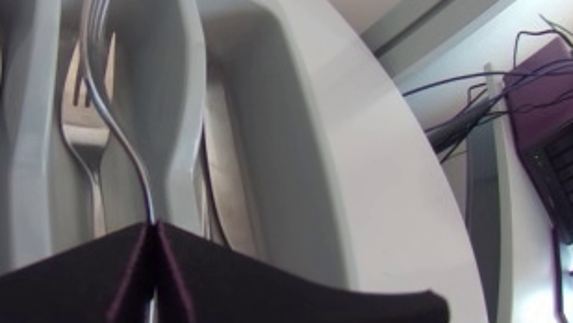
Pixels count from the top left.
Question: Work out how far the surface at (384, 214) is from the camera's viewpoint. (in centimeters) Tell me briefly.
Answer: The surface at (384, 214) sits 32.7 centimeters from the camera.

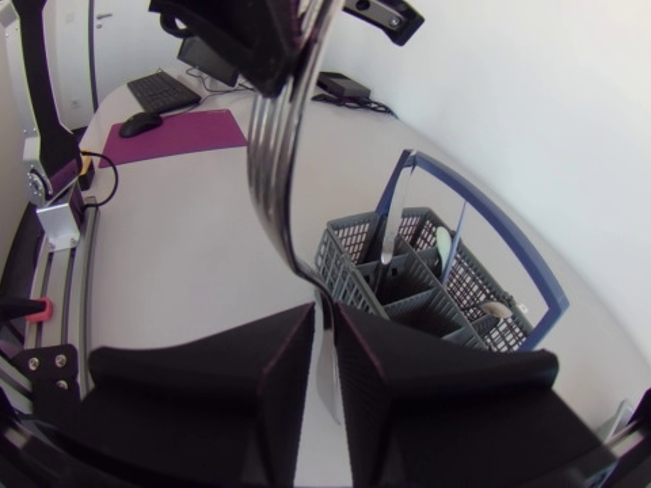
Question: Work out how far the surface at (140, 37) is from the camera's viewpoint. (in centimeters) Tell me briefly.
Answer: The surface at (140, 37) sits 168.4 centimeters from the camera.

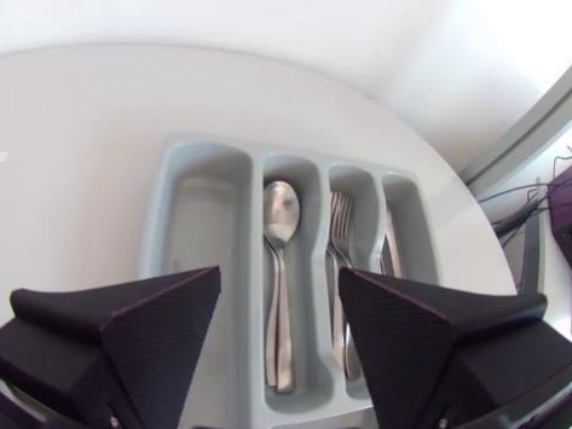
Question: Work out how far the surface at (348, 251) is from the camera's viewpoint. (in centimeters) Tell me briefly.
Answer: The surface at (348, 251) sits 28.6 centimeters from the camera.

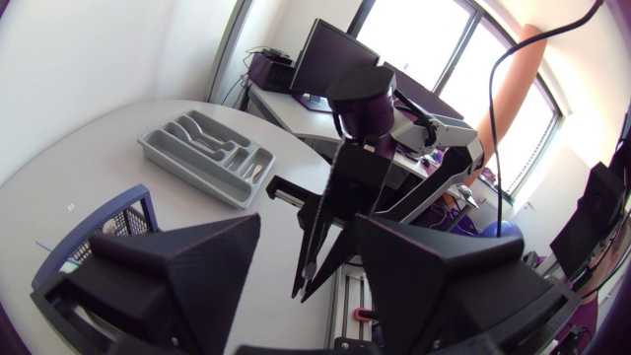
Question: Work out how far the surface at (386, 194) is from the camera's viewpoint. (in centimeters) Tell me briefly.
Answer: The surface at (386, 194) sits 238.6 centimeters from the camera.

